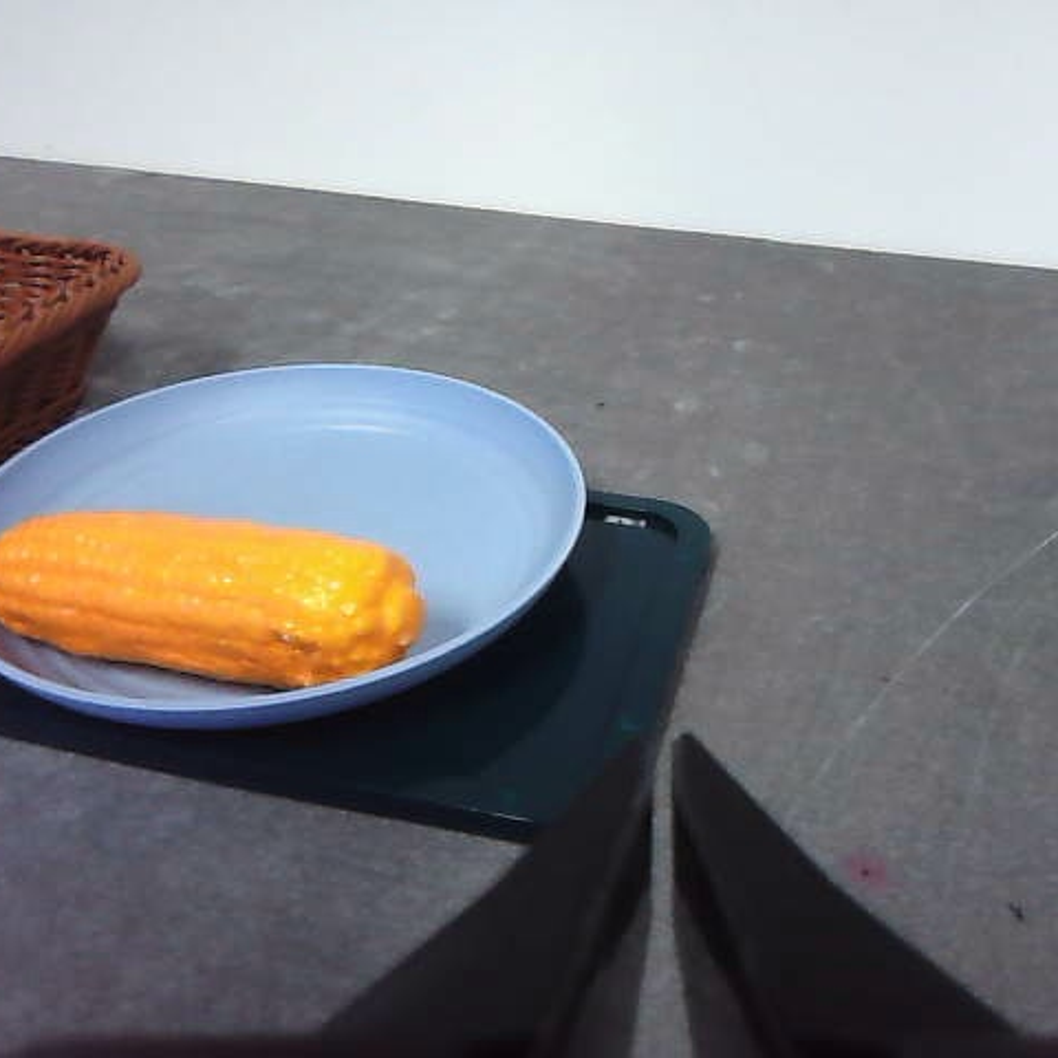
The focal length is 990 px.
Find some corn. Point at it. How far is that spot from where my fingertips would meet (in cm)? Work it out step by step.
Where the fingertips would meet: pixel (664, 764), depth ≈ 12.3 cm
Corn: pixel (210, 596), depth ≈ 27.5 cm
Ahead = object depth - fingertip depth = 27.5 - 12.3 = 15.2 cm
Right of the fingertips ≈ -12.4 cm
Down from the fingertips ≈ -1.0 cm
Straight-line distance = √(ahead² + right² + down²) = √(15.2² + (-12.4)² + (-1.0)²) = 19.6 cm
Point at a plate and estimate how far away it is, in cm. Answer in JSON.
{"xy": [426, 463], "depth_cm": 39.8}
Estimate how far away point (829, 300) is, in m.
0.618
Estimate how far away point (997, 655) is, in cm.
33.7
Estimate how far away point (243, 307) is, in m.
0.561
